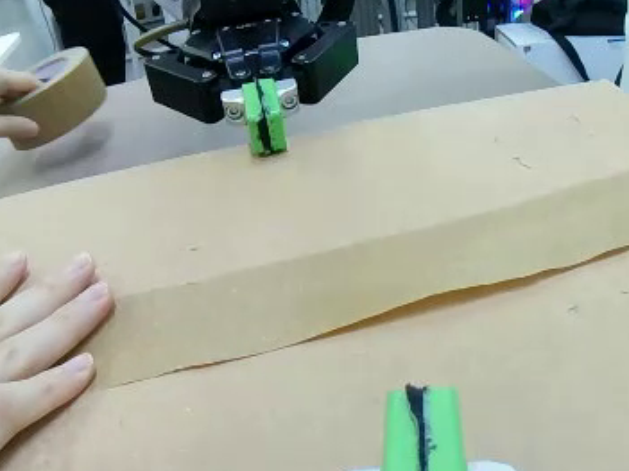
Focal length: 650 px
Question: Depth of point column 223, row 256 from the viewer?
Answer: 26.2 centimetres

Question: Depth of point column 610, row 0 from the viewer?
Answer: 179.6 centimetres

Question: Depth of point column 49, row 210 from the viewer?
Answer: 29.5 centimetres

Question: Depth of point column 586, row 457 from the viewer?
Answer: 16.4 centimetres

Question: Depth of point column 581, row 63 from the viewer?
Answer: 174.4 centimetres

